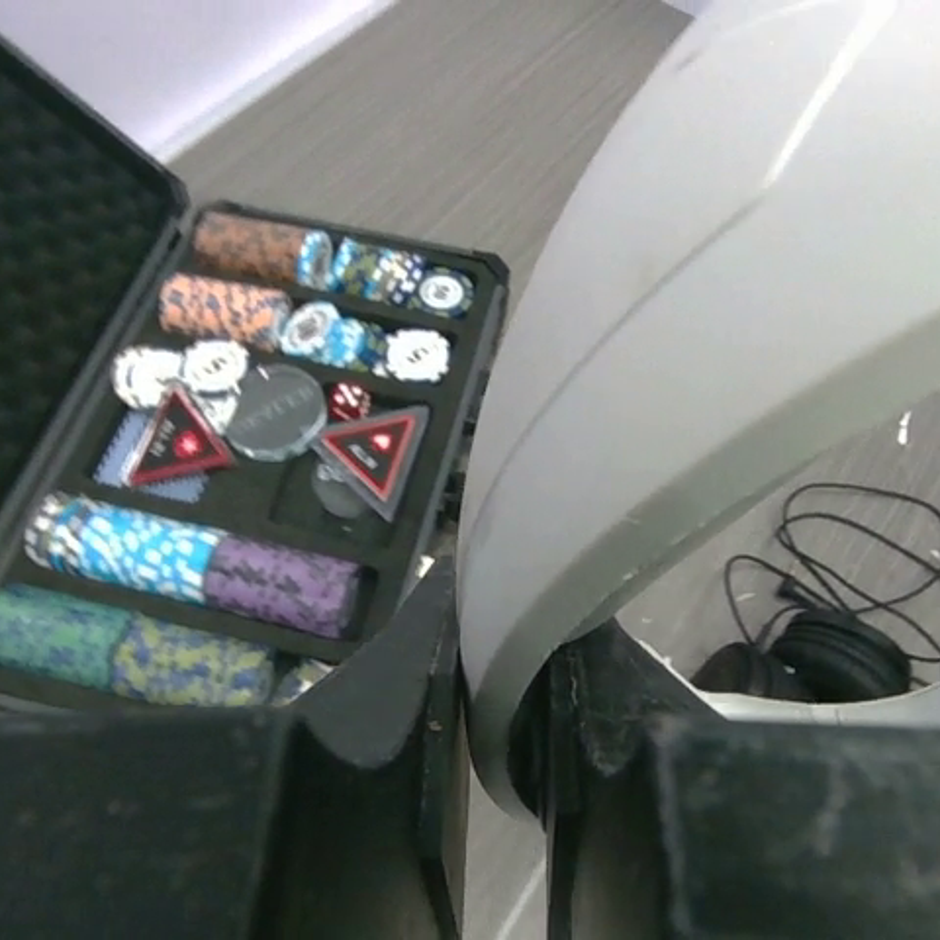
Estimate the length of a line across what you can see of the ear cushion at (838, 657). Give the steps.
Physical size ≈ 6.3 cm
Edge pixels: (772, 657), (905, 657)
Size in pixels = 905 - 772 = 133 px
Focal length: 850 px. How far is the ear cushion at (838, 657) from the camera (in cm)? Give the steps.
Depth = focal length × physical size / size in pixels = 850 × 6.3 / 133 = 40.3 cm
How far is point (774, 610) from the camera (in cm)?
48.9
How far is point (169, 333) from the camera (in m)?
0.498
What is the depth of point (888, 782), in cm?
3.2
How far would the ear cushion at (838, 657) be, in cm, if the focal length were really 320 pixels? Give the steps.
Depth = focal length × physical size / size in pixels = 320 × 6.3 / 133 = 15.2 cm
